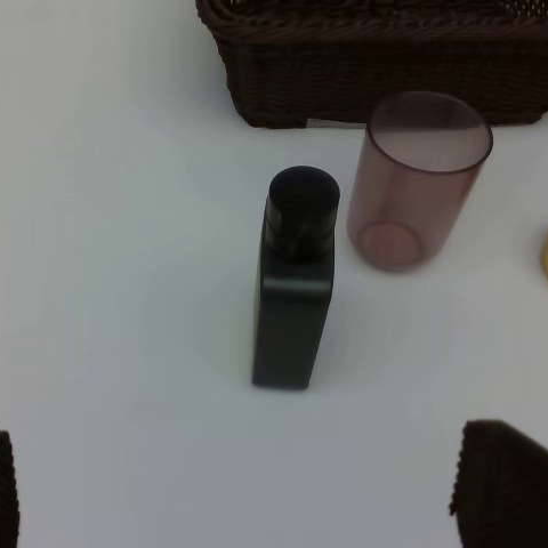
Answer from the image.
Operator: Does the mauve cup at column 428, row 145 fit in 4.1 cm of space side to side? (Y/N)
Robot: N
Operator: Does the dark pump bottle at column 298, row 227 fit in 6 cm of space side to side? (Y/N)
Robot: Y
Operator: I want to know how far the dark brown basket at column 304, row 59 is from the dark pump bottle at column 298, row 227. Tell me briefly.
Robot: approx 19.0 cm
Operator: What's the span of the mauve cup at column 428, row 145 along its longest direction? Tell me briefly.
Robot: close to 10.7 cm
Operator: Say the depth of the dark pump bottle at column 298, row 227. Tell me briefly.
Robot: Maybe 29.8 cm.
